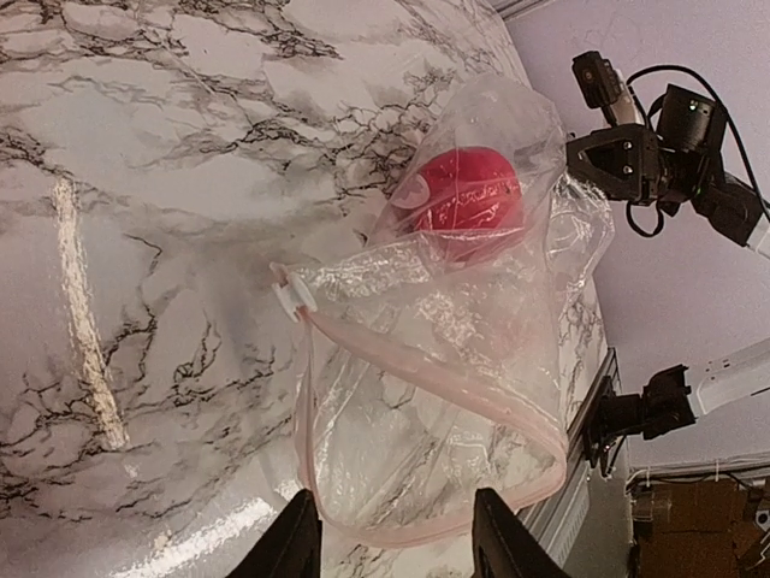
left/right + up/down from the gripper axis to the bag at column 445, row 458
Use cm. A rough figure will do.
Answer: 3 right, then 11 down
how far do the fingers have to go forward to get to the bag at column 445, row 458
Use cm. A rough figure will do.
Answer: 12
